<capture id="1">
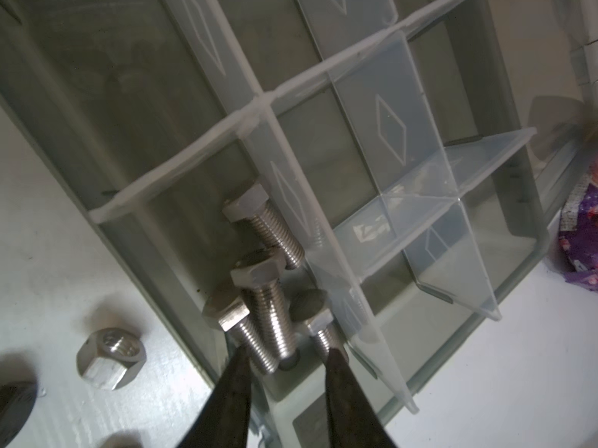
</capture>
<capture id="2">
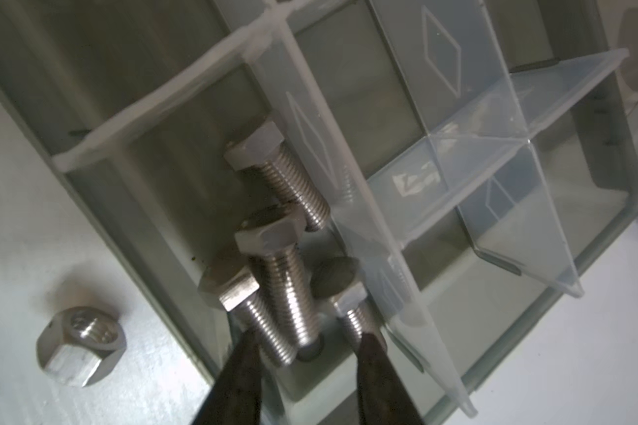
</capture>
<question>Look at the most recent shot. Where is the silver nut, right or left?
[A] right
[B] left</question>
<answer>B</answer>
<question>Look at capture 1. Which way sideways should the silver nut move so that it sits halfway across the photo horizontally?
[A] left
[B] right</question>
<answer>B</answer>
